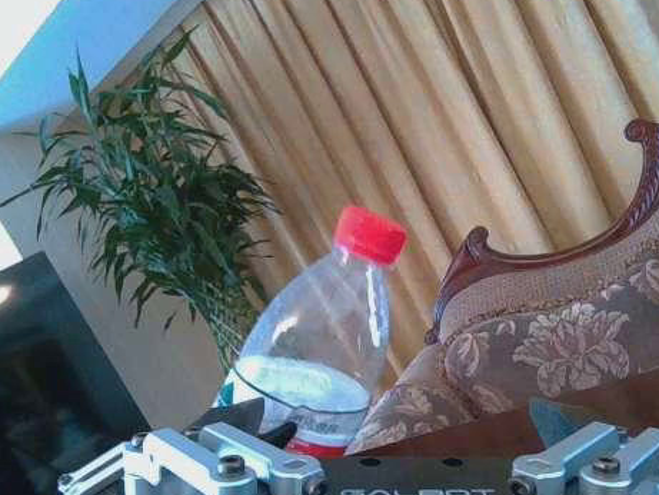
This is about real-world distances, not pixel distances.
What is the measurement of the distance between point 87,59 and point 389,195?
1427 mm

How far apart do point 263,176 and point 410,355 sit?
112.3 centimetres

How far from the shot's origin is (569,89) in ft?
6.70

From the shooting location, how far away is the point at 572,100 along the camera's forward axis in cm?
204.8

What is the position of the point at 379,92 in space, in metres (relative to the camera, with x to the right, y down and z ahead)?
(0.216, -0.656, 2.401)

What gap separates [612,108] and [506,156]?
16.25 inches

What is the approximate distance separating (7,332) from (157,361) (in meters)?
0.70

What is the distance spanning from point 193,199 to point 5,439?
123.2 cm

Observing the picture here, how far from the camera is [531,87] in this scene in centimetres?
210.5

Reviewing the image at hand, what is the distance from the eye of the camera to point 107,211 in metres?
2.24

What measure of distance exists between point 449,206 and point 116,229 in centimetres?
134.7

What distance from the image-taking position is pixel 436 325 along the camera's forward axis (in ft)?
6.33

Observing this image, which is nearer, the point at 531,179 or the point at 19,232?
the point at 531,179

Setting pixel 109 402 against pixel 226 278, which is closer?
pixel 226 278

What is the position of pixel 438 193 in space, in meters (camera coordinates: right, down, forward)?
(0.470, -0.230, 2.399)

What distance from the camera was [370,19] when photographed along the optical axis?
2340mm

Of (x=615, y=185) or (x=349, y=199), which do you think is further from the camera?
(x=349, y=199)

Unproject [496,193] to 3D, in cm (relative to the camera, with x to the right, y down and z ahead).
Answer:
(68.7, -22.0, 226.4)

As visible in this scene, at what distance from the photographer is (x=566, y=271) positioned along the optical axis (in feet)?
5.36

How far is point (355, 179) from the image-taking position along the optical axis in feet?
8.38

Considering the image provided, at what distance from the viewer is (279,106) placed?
8.648ft
